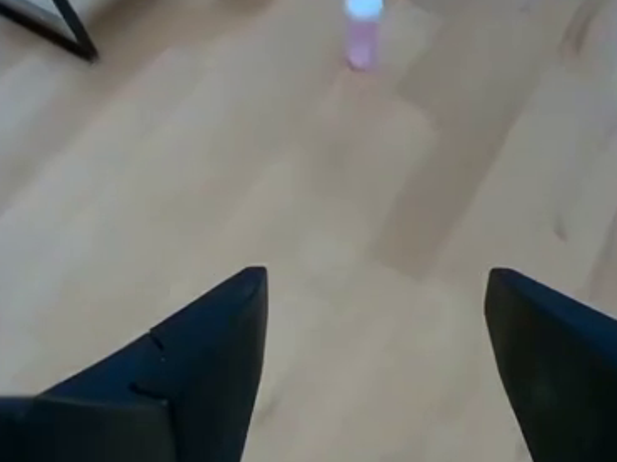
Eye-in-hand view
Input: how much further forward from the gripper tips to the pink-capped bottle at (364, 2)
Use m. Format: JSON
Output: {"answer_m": 0.326}
